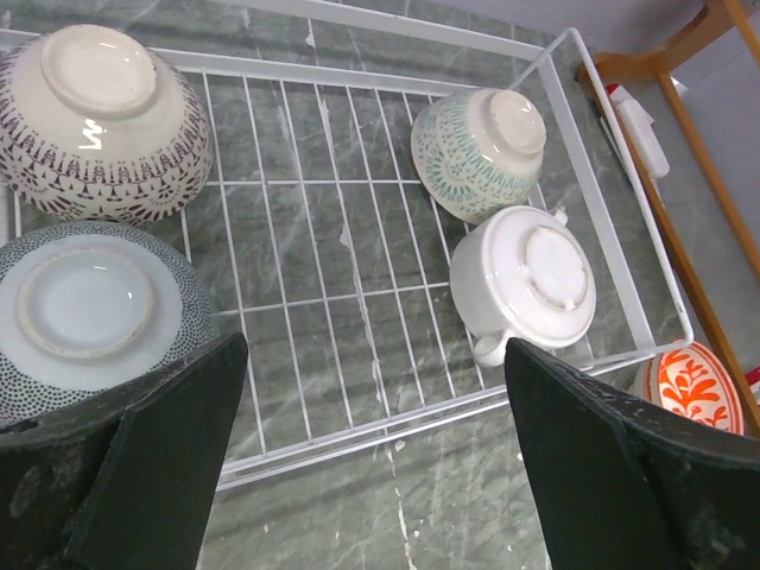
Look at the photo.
Operator: Is the dish rack at pixel (349, 400) a place that the grey dotted bowl at pixel (25, 397) reaches by moving closer to the camera or farther from the camera?
a. closer b. farther
Robot: b
Operator: Taking the dish rack at pixel (349, 400) as the starting point, is the patterned bowl at pixel (479, 141) up or down in the frame?
a. down b. up
Robot: b
Operator: Could you check whether the gripper is right or left of the grey dotted bowl at pixel (25, 397) in this image?
a. right b. left
Robot: a
Operator: From the camera's point of view, does the patterned bowl at pixel (479, 141) need to move closer or farther to get to the grey dotted bowl at pixel (25, 397)?
a. closer b. farther
Robot: a
Operator: Keeping the grey dotted bowl at pixel (25, 397) where it is, which way must the dish rack at pixel (349, 400) be moved to reach it, right or left?
a. left b. right
Robot: a
